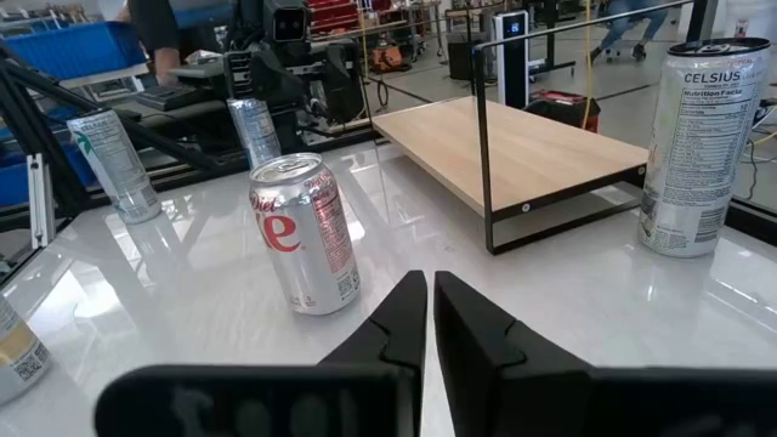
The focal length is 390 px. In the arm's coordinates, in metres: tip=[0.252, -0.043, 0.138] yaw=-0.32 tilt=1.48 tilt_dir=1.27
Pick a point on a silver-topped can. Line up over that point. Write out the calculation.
Silver-topped can: at (295, 193)
Spot straight below the gripper: below the picture
Error right in the picture ≈ -0.084 m
Error up in the picture ≈ 0.165 m
Picture right, in the arm's axes = (cos(yaw), sin(yaw)) = (cos(-0.32), sin(-0.32)) = (0.949, -0.315)
Picture up, in the arm's axes = (-sin(yaw), cos(yaw)) = (0.315, 0.949)
Move = error right × picture right + error up × picture up = -0.084 × (0.949, -0.315) + 0.165 × (0.315, 0.949) = (-0.028, 0.183) m
Target = tip + move = (0.252, -0.043) + (-0.028, 0.183) = (0.224, 0.140) m
Distance to move = √((-0.028)² + 0.183²) = 0.185 m
Lined up before moving (within 0.02 m)? 0.185 ≥ 0.02, so no
